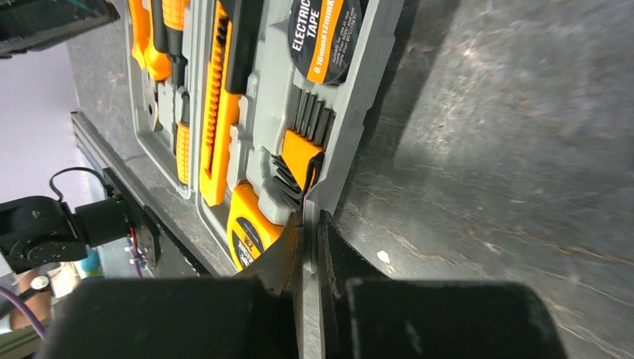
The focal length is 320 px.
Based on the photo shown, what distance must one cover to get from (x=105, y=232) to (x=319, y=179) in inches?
16.81

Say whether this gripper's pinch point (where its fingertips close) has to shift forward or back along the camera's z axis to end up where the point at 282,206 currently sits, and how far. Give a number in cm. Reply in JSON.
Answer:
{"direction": "forward", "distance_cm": 2.7}

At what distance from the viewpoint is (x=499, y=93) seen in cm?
11.3

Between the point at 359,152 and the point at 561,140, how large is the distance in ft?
0.271

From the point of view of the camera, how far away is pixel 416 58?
13.1 cm

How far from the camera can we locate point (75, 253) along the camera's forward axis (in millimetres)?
421

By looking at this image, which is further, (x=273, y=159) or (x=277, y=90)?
(x=273, y=159)

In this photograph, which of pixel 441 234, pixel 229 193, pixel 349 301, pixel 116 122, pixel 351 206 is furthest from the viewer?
pixel 116 122

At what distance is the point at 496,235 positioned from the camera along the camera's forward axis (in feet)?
0.415

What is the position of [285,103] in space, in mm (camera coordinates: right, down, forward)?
(-15, -38, 158)

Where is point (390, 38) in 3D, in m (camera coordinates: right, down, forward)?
(0.030, -0.057, 0.129)

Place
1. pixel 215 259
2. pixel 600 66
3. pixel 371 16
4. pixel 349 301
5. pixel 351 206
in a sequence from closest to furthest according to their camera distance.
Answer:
pixel 349 301, pixel 600 66, pixel 371 16, pixel 351 206, pixel 215 259

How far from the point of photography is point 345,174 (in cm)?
15.8

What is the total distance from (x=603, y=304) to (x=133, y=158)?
1.551ft

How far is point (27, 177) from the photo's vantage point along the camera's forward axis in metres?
0.641

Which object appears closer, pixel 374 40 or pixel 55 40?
pixel 374 40

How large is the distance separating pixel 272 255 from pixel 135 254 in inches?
20.69

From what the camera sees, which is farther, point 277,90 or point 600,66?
point 277,90

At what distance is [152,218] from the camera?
43.1 cm

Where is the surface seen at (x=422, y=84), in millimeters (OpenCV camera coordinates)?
(44, -39, 132)

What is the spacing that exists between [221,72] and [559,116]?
16.9cm

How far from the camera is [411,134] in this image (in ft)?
0.463

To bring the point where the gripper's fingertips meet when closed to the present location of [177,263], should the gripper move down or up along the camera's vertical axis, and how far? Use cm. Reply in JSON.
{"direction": "down", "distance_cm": 8.6}

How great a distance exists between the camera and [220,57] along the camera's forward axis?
0.622ft

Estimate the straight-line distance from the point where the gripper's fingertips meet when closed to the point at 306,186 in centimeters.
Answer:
1.6

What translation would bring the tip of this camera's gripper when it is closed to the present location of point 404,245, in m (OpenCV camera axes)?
(0.045, 0.015, 0.009)

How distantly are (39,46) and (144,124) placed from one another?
111mm
